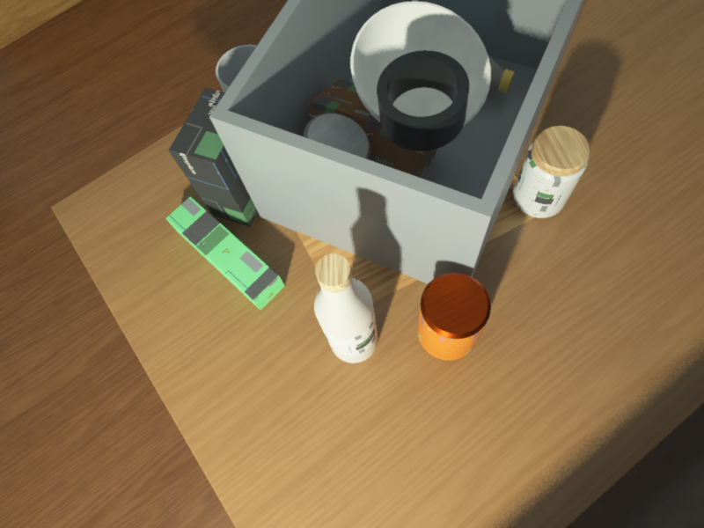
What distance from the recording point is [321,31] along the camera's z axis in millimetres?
671

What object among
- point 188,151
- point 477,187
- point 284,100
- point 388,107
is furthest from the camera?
point 477,187

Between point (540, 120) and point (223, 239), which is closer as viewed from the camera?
point (223, 239)

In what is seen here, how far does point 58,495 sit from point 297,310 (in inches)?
42.35

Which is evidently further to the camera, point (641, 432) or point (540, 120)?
point (540, 120)

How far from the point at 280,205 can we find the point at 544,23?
442 millimetres

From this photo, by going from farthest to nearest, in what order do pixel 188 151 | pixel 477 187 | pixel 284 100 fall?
pixel 477 187 > pixel 284 100 > pixel 188 151

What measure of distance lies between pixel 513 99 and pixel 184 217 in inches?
19.85

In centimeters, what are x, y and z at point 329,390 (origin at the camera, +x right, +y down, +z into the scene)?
(-2.7, 15.3, 64.2)

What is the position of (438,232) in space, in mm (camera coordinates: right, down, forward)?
(89, -32, 543)

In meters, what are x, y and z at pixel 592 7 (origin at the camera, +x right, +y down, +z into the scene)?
(0.384, -0.409, 0.843)

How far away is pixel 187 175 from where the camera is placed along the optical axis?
2.136ft

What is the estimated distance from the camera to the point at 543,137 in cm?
61.9

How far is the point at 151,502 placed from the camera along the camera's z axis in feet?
4.314

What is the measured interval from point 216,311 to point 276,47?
1.099 ft

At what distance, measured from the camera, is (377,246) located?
64.9 centimetres

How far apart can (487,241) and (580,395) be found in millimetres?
219

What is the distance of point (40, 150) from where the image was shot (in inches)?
69.89

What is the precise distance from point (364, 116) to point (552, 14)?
0.295m

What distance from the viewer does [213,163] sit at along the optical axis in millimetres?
593

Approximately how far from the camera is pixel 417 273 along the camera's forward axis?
667mm

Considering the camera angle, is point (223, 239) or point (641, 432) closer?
point (641, 432)

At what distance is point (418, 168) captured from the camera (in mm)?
676
